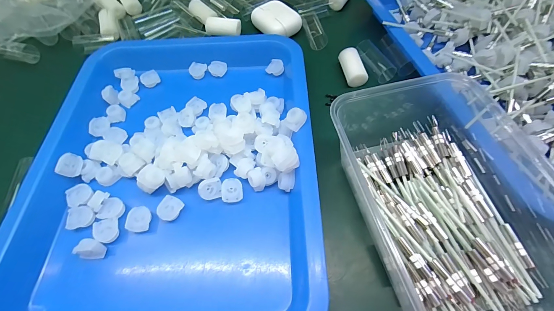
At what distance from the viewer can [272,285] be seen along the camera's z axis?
18.7 cm

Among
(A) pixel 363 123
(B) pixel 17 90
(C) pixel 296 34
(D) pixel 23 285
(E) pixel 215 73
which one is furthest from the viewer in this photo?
(B) pixel 17 90

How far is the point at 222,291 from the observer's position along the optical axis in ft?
0.611

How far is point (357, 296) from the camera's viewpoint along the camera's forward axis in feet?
0.607

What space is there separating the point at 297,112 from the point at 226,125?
62 millimetres

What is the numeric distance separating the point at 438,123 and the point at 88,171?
0.299 m

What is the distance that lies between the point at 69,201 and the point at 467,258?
0.299 m

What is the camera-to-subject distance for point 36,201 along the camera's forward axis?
20.4 centimetres

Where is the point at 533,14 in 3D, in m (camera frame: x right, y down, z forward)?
(0.250, -0.138, 0.262)

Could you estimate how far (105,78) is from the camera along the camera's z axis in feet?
0.911

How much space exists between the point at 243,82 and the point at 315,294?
0.727 ft

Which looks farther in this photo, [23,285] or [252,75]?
[252,75]

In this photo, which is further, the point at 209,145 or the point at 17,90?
the point at 17,90

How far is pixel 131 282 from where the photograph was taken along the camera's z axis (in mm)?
196

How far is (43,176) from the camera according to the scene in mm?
213

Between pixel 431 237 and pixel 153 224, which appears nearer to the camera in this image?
pixel 431 237

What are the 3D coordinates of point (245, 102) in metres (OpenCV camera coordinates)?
(-0.030, -0.050, 0.253)

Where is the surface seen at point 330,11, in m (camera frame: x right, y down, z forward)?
(0.070, -0.190, 0.353)

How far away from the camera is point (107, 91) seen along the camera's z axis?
0.896ft

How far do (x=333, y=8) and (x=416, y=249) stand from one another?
0.307 metres

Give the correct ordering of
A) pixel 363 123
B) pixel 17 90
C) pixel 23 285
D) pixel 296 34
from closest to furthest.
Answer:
pixel 23 285 → pixel 363 123 → pixel 296 34 → pixel 17 90

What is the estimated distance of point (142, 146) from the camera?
0.233 metres
